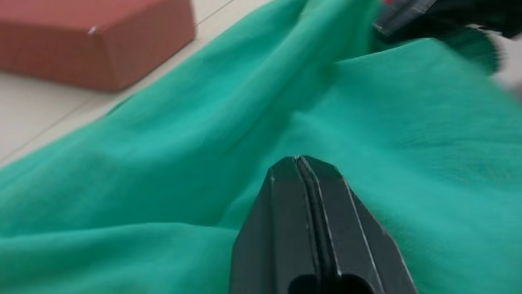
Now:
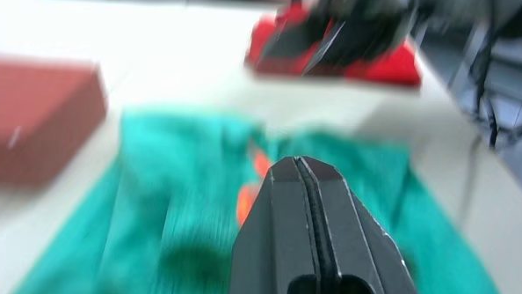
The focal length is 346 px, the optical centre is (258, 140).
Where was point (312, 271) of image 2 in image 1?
on the gripper
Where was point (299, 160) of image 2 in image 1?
on the gripper
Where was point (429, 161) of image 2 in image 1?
out of view
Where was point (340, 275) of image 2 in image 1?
on the gripper
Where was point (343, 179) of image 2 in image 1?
on the gripper
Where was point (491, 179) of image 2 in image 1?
out of view
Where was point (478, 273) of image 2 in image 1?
out of view
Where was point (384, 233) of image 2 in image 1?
on the gripper
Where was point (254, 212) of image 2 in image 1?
on the gripper
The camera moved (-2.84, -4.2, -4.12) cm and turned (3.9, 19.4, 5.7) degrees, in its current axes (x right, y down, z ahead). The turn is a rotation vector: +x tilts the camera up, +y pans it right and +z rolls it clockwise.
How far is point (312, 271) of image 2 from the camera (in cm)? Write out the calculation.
Same point in image 1: it moves with the camera, so can't triangulate
Depth by eye ≈ 5.7 cm
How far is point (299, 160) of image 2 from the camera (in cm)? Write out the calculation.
Same point in image 1: it moves with the camera, so can't triangulate
Depth by eye ≈ 8.9 cm
